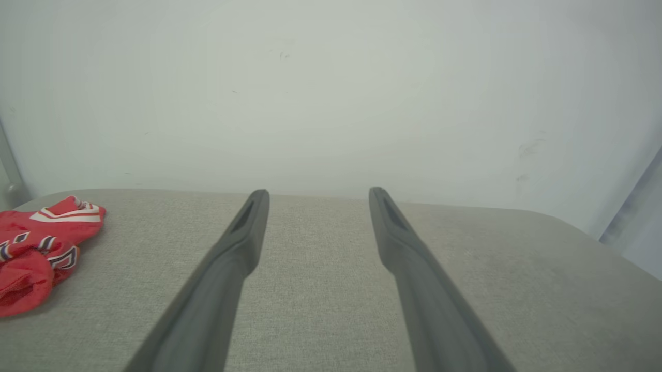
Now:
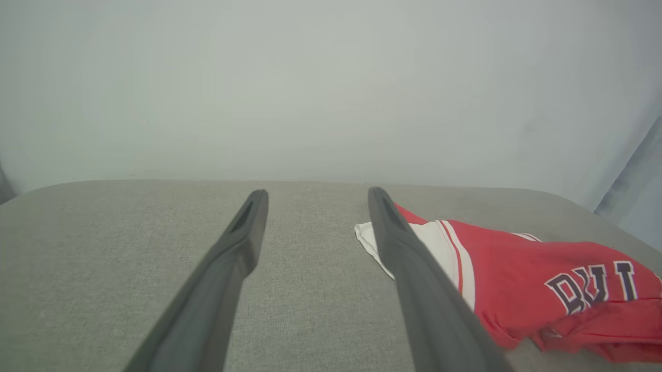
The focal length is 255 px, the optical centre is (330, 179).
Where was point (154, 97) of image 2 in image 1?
[163, 113]
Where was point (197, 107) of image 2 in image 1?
[201, 123]
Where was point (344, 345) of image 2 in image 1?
[303, 354]
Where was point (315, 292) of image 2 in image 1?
[285, 302]
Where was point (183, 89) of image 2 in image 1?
[189, 106]
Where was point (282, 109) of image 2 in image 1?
[281, 127]
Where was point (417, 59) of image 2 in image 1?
[411, 82]
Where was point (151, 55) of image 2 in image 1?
[162, 75]
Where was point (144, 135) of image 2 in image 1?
[151, 147]
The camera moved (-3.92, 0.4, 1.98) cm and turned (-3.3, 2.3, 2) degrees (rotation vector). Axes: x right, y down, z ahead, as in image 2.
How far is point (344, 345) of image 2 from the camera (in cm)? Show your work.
In image 1: (303, 354)
Lens distortion: small
Corrected for the turn = (303, 354) rotated by (3.3, -2.3, -2) degrees = (299, 335)
Shift in x = 299 − 344 = -45 px
Pixels from centre = 299 − 330 = -31 px
Depth = (focal length × move right − pixels from centre × move ahead) / shift = (255 × (-3.92) − (-31) × 1.98) / (-45) = (-999.6 − (-61.38)) / (-45) = -938.22 / (-45) = 20.8 cm
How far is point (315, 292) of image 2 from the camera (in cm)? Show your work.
In image 1: (285, 302)
Lens distortion: small
Corrected for the turn = (285, 302) rotated by (3.3, -2.3, -2) degrees = (280, 287)
Shift in x = 280 − 315 = -35 px
Pixels from centre = 280 − 330 = -50 px
Depth = (focal length × move right − pixels from centre × move ahead) / shift = (255 × (-3.92) − (-50) × 1.98) / (-35) = (-999.6 − (-99)) / (-35) = -900.6 / (-35) = 25.7 cm
